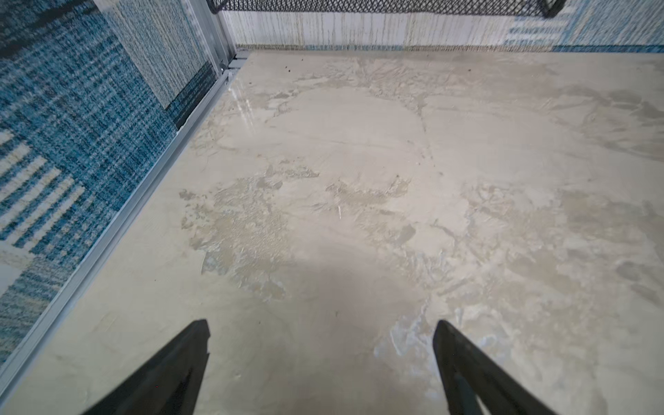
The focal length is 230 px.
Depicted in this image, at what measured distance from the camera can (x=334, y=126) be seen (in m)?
0.26

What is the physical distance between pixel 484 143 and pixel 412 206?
104 millimetres

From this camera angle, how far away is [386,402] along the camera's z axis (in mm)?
130

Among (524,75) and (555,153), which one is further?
(524,75)

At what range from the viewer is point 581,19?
0.30 metres

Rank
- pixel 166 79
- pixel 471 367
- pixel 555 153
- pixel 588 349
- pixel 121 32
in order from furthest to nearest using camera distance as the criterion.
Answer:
1. pixel 166 79
2. pixel 121 32
3. pixel 555 153
4. pixel 588 349
5. pixel 471 367

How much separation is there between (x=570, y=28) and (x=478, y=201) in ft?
1.04

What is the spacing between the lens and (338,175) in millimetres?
220

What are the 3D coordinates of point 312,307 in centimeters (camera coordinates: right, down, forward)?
(-0.5, 6.8, 16.0)

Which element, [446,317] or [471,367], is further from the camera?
[446,317]

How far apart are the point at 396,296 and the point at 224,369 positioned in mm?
119

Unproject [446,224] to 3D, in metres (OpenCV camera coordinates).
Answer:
(0.101, 0.018, 0.183)

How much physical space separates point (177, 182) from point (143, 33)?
20.1 centimetres

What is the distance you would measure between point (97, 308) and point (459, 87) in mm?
402

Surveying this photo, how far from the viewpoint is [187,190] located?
0.750ft

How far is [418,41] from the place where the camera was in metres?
0.35

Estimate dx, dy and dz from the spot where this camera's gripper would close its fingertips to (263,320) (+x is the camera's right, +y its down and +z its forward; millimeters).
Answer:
(-37, 25, 64)

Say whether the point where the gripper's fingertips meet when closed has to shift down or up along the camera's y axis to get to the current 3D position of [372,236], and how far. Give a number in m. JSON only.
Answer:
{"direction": "up", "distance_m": 0.025}

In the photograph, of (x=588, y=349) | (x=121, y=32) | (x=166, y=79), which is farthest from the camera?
(x=166, y=79)

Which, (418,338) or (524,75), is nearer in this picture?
(418,338)

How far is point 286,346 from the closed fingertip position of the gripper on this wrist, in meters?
0.07

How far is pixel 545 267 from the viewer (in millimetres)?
160

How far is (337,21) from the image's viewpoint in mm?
354

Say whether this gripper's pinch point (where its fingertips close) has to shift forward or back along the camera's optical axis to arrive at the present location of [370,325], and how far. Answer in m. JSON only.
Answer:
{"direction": "forward", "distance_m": 0.056}

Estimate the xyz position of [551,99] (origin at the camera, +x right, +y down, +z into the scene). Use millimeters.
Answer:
(252, -103, 251)

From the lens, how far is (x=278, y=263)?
7.06 inches

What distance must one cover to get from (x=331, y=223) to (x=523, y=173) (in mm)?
174
